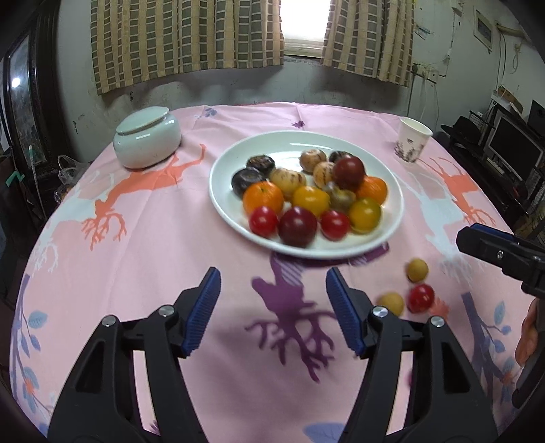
From the camera's point of view, how much farther is the paper cup located at [411, 140] than the white plate located at [232, 201] in millimeters? Format: JSON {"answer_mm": 57}
From this vantage point, how far off is the pink patterned cloth located at [136, 239] in millimeters? Format: JSON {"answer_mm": 214}
Please report the distance between the lens and the white lidded jar located at [146, 136]. Report lengths in millimeters. Format: JSON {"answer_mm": 285}
Which of these is closer to the viewer: the surface at [236, 332] or the surface at [382, 199]? Format: JSON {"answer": "surface at [236, 332]"}
Could you tell me how far apart the surface at [382, 199] and the white plate located at [232, 201] really are in millimeters? Format: JSON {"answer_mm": 183}
Where along the depth axis is the surface at [163, 116], counting from the camera in millimeters? Format: JSON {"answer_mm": 298}
So is the surface at [324, 385] further from the camera than 70 millimeters, would you say? Format: JSON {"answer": true}
Let me know whether the surface at [441, 257] is farther from the camera than 360 millimeters. Format: JSON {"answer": false}
